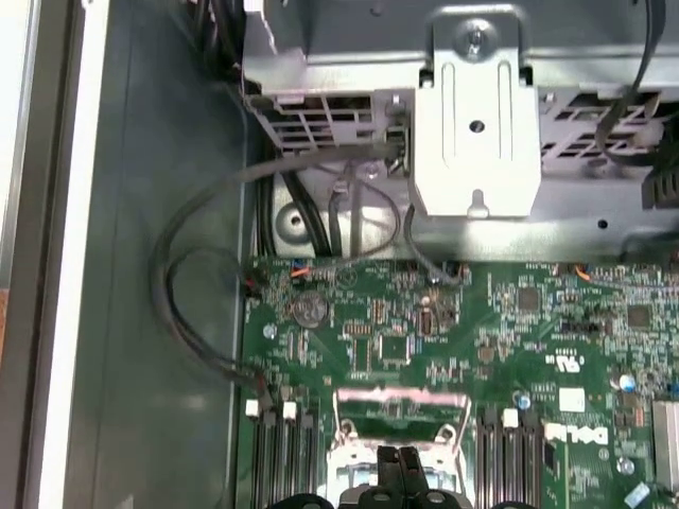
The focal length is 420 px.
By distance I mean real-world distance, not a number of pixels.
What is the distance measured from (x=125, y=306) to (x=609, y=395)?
0.783ft

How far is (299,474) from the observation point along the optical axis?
23.4 cm

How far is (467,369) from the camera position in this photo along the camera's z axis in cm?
23.3

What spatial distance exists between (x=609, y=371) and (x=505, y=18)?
0.185m

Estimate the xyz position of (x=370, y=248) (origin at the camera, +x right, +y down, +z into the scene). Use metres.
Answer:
(0.019, -0.006, 0.259)

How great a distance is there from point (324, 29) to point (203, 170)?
8.2 cm

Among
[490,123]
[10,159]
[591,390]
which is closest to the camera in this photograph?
[490,123]

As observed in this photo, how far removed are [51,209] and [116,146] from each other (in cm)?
3.6

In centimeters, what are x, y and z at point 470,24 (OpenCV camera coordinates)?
(5.3, -9.5, 16.9)

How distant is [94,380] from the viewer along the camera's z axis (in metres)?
0.124

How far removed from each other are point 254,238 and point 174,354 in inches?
4.39

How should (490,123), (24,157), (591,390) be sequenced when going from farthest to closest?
(591,390), (490,123), (24,157)

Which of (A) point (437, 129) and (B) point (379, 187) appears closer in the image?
(A) point (437, 129)

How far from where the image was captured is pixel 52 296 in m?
0.103

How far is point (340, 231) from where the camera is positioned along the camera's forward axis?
0.872 feet

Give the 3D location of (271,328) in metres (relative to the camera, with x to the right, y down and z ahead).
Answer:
(-0.040, 0.040, 0.245)

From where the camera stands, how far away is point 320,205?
27.0 cm

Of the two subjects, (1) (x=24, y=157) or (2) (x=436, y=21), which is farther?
(2) (x=436, y=21)

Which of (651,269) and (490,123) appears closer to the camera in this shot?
(490,123)

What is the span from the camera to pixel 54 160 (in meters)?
0.106

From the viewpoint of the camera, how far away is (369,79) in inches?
6.87

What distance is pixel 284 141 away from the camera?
0.235 metres
